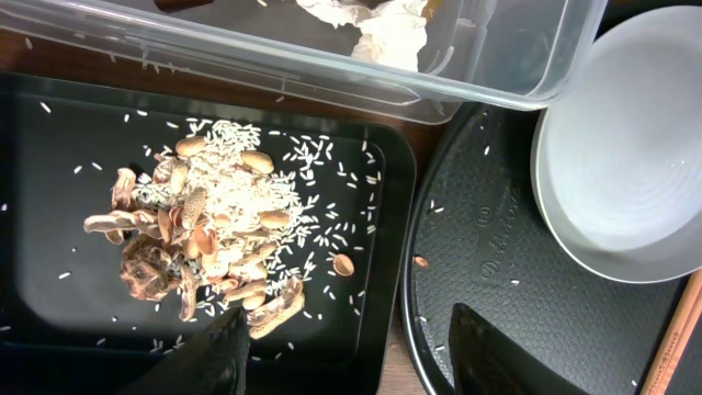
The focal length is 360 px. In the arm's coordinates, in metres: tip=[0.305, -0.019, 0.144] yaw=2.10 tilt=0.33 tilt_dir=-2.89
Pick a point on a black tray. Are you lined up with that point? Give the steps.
Black tray: at (57, 312)
Spot straight below the gripper: (329, 217)
Gap right in the picture ≈ -0.180 m
Gap up in the picture ≈ -0.063 m
Picture right, in the arm's axes = (cos(yaw), sin(yaw)) = (cos(2.10), sin(2.10)) = (-0.505, 0.863)
Picture up, in the arm's axes = (-sin(yaw), cos(yaw)) = (-0.863, -0.505)
Move = gap right * picture right + gap up * picture up = -0.180 * (-0.505, 0.863) + (-0.063) * (-0.863, -0.505) = (0.145, -0.124) m
Goal = tip + move = (0.305, -0.019) + (0.145, -0.124) = (0.450, -0.143) m
Length of the move = sqrt(0.145^2 + (-0.124)^2) = 0.191 m
Lined up (within 0.02 m)? 0.191 >= 0.02, so no
